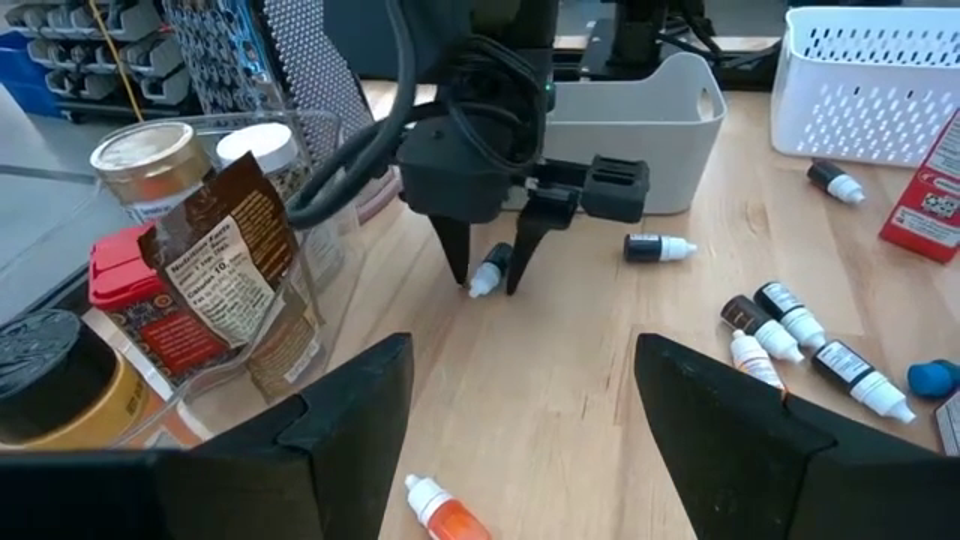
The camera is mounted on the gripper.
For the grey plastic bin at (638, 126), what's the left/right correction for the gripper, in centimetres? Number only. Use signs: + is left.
-8.8
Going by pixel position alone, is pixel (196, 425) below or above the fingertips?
below
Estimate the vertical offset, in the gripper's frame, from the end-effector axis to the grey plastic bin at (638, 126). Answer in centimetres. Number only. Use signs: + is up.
3.8
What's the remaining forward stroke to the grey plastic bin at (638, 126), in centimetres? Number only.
22.7
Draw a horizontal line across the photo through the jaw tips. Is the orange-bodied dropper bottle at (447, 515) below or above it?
below
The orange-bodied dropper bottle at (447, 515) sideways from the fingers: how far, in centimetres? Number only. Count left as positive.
2.6
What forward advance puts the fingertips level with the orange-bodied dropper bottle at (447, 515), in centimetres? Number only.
6.5
